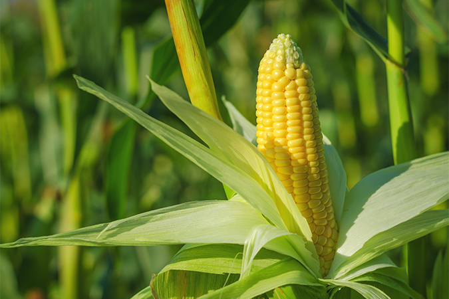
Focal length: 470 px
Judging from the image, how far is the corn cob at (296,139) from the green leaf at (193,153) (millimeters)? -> Around 81 mm, point to point.
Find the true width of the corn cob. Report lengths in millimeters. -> I'd estimate 49 mm.
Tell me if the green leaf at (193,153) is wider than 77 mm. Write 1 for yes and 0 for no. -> 0
